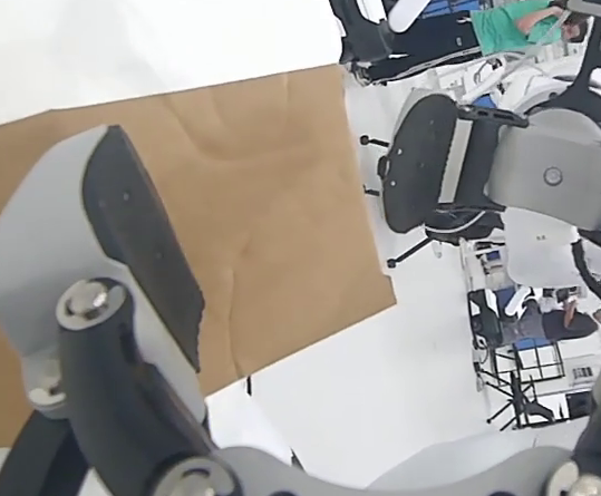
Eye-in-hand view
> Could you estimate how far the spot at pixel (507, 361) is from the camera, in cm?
545.3
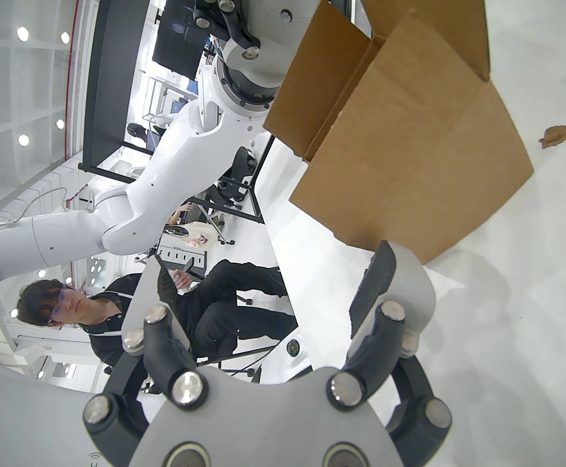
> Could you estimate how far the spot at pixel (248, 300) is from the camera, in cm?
142.8
